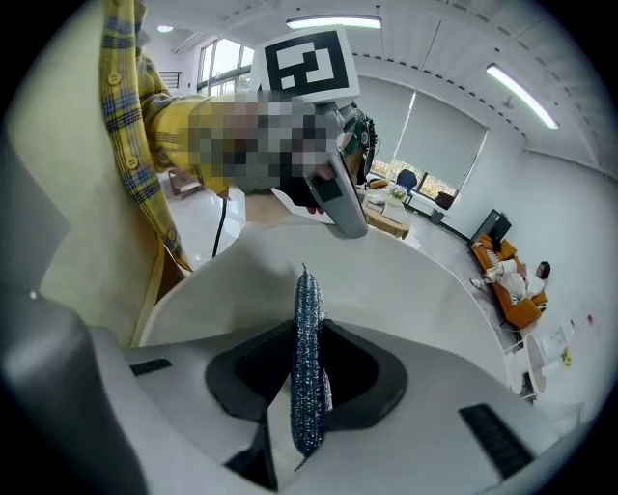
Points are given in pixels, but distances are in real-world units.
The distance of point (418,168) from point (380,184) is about 3 ft.
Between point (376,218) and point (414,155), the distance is 9 ft.
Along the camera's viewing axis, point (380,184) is 9 ft out.
